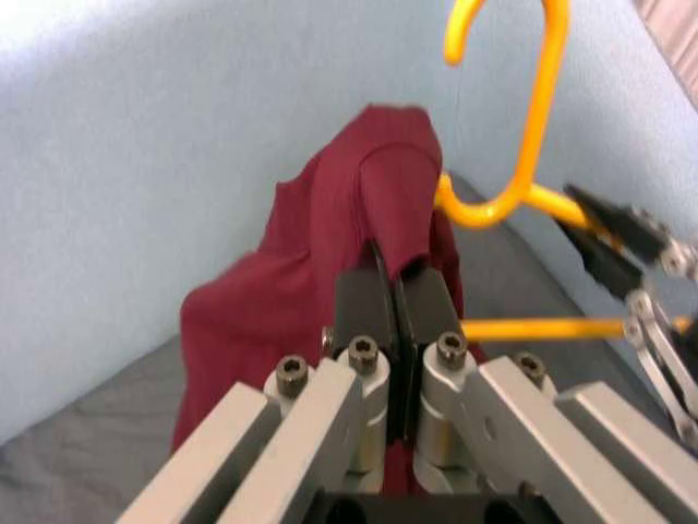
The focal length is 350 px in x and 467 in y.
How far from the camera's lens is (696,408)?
0.246m

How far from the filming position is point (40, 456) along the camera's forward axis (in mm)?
401
